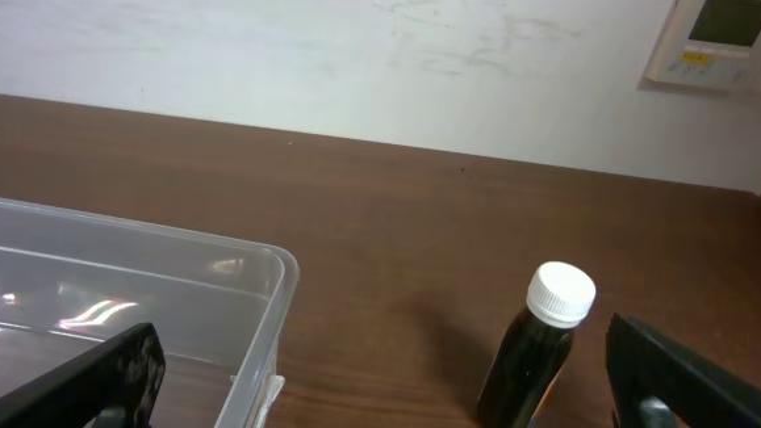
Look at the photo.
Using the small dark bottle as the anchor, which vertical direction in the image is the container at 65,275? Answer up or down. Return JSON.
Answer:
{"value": "up"}
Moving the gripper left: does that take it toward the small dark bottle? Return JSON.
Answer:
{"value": false}
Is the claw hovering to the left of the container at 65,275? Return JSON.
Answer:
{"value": false}
